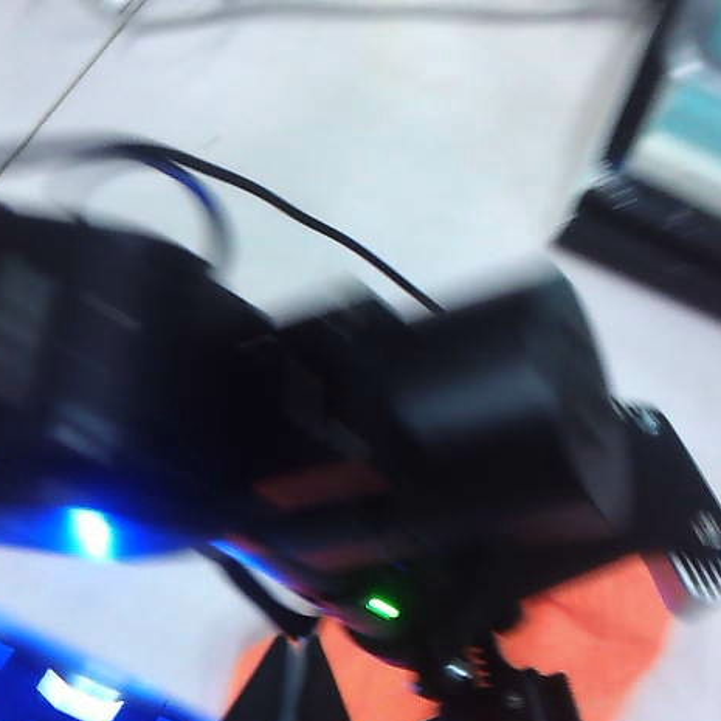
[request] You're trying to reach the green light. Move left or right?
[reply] Going by the photo, right.
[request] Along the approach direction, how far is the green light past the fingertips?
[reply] Around 0.08 m forward.
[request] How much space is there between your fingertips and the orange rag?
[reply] I'd put it at 0.30 m.
